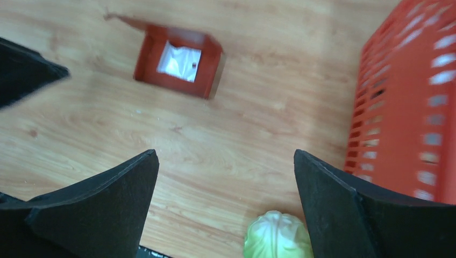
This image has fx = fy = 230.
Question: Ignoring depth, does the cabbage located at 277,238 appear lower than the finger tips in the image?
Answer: Yes

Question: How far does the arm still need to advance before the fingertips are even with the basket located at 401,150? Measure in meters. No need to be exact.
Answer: 0.04 meters

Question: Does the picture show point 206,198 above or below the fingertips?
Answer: Below

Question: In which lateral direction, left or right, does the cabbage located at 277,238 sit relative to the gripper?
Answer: Right

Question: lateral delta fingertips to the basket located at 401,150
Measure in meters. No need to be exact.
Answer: Right: 0.17 meters

